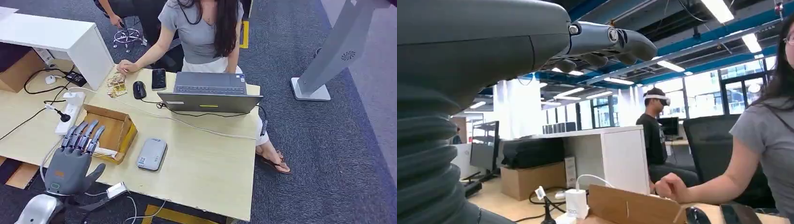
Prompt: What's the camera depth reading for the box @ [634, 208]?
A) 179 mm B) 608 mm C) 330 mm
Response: C

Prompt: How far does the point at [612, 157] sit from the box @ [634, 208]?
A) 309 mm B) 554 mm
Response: A

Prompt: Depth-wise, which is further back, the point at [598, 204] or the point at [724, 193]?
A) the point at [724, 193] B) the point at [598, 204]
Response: A

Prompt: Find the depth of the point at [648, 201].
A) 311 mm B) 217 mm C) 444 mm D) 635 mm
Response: A

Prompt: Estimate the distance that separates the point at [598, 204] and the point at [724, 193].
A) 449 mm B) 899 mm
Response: A

